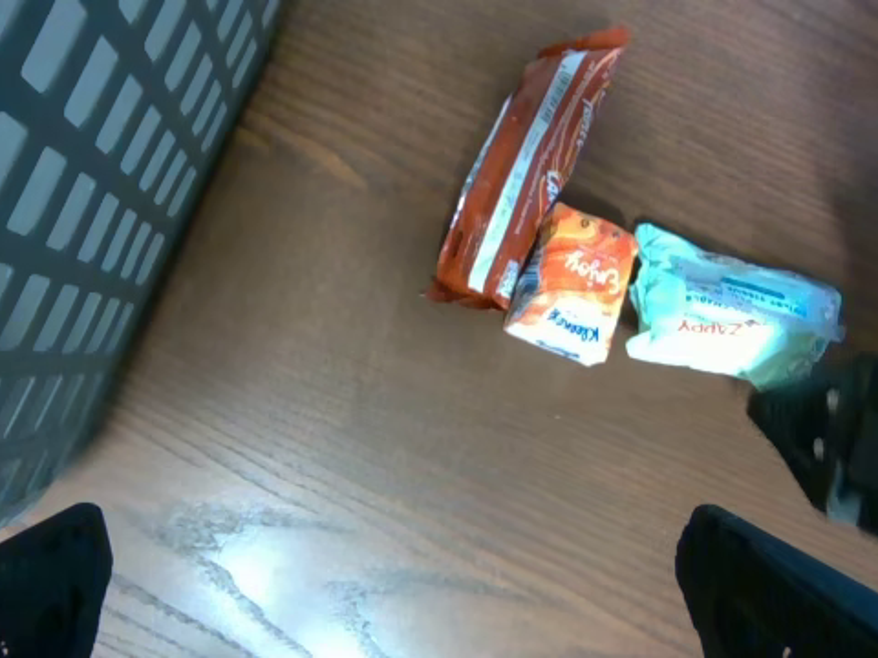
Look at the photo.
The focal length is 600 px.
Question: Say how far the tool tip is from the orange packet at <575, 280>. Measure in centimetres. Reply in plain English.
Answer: The orange packet at <575, 280> is located 23.8cm from the end effector's fingertips.

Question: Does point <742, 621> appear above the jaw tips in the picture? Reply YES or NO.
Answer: NO.

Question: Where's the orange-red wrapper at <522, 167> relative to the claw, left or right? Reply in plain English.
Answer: Measured against the claw, the orange-red wrapper at <522, 167> lies right.

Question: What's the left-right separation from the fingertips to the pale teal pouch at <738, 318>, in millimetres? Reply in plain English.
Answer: The left/right displacement of the pale teal pouch at <738, 318> relative to the tool tip is 177mm to the right.

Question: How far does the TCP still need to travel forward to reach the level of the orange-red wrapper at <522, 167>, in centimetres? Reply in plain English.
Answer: The forward distance from the fingertips along the gripper's pointing direction to the orange-red wrapper at <522, 167> is 24.7cm.

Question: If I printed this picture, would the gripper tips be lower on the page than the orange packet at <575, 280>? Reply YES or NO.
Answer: YES.

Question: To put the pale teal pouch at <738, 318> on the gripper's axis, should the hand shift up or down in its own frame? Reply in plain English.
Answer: In gripper coordinates, pointing straight at the pale teal pouch at <738, 318> requires the gripper to move down.

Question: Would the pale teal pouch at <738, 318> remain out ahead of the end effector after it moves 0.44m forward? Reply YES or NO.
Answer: NO

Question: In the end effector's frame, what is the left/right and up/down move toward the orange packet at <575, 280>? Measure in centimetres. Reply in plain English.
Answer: To line the gripper up with the orange packet at <575, 280> in its own frame, it should move 9.5cm to the right and 3.9cm down.

